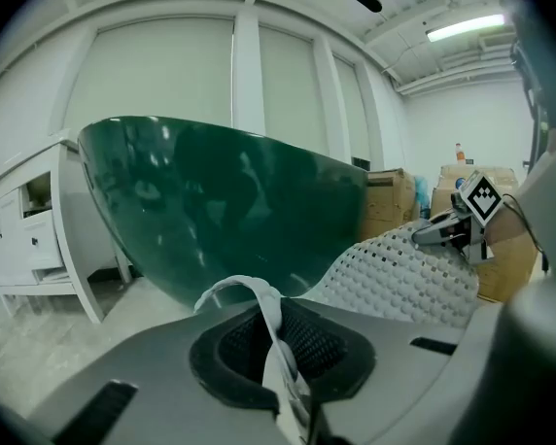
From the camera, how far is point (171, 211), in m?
Around 0.256 m
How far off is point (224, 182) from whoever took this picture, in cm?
Around 28.7 cm
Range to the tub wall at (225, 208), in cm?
Around 30.6 cm
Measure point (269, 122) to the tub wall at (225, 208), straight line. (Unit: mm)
Around 1185 mm
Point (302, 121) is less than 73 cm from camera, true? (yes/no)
No
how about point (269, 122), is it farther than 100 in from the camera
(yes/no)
No
